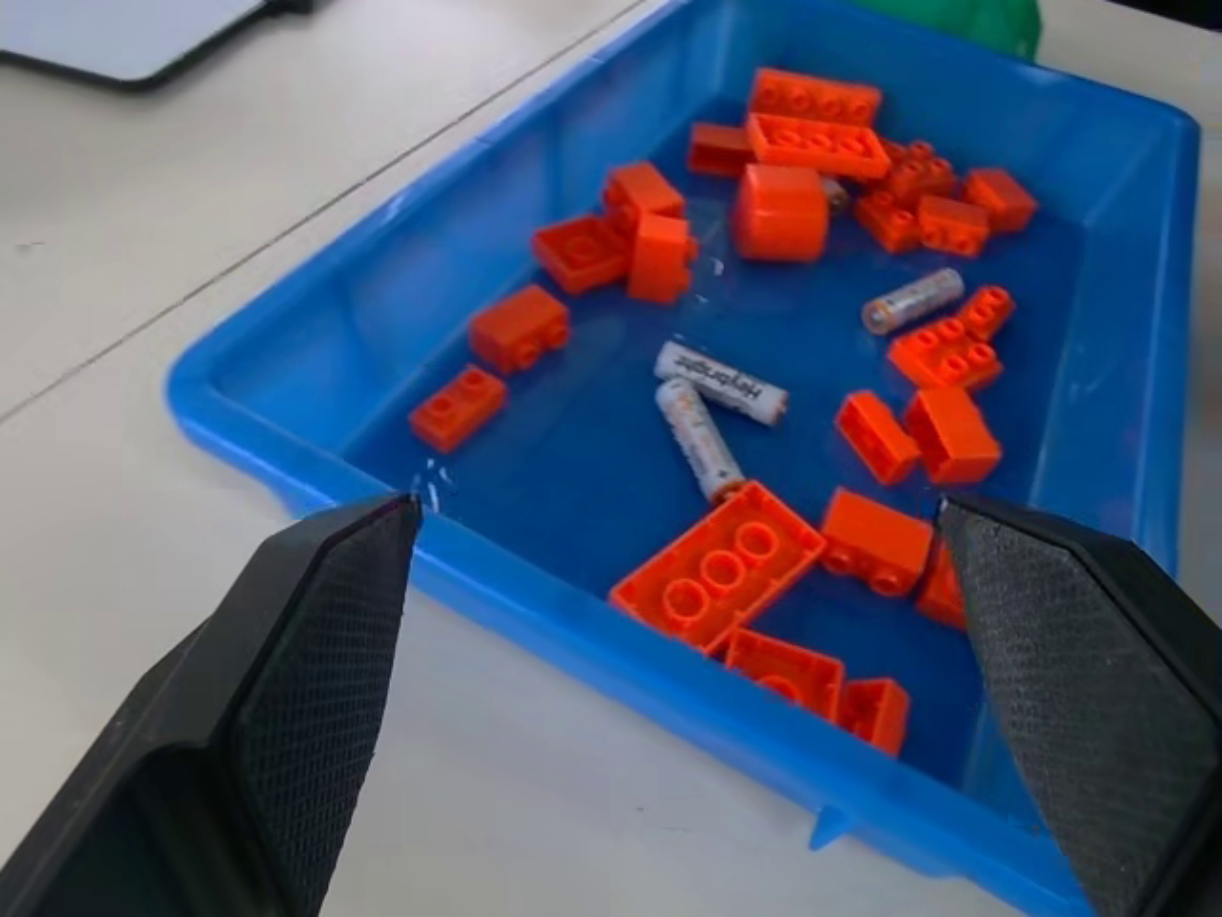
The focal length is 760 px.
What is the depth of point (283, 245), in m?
0.282
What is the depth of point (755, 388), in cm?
24.9
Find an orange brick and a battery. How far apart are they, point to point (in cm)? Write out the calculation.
Orange brick: pixel (464, 405), depth ≈ 23.7 cm
Battery: pixel (722, 383), depth ≈ 25.0 cm
Gap in the image plane ≈ 8.3 cm
Depth gap = 25.0 - 23.7 = 1.3 cm
Straight-line distance = √(gap in the image plane² + depth gap²) = √(8.3² + 1.3²) = 8.4 cm
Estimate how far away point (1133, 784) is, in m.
0.064
